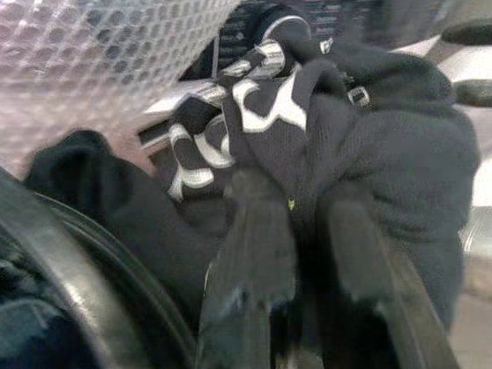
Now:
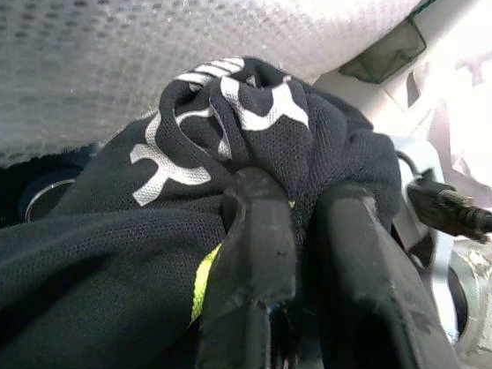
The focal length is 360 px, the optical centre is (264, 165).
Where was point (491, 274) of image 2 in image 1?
out of view
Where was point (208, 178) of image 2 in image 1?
moved
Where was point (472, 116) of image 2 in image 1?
out of view
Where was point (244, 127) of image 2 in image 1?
moved
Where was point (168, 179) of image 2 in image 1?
moved
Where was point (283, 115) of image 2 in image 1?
moved
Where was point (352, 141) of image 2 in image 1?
on the gripper
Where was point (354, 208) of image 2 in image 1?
on the gripper
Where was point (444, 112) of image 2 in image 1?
out of view
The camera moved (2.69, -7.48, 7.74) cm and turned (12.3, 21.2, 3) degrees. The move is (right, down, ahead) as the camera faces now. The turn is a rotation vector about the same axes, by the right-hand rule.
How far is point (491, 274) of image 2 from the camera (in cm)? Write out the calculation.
Same point in image 1: out of view, so can't triangulate
Depth by eye ≈ 18.2 cm
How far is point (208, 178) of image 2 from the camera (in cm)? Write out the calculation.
Same point in image 1: it moved, so can't triangulate
Depth by eye ≈ 10.0 cm
